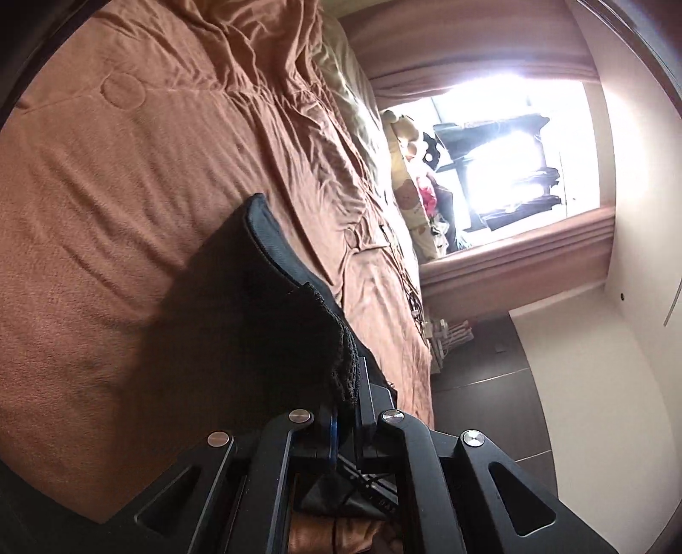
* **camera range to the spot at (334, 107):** 72 cm.
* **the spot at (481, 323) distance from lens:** 198 cm.
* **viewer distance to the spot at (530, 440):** 116 cm.
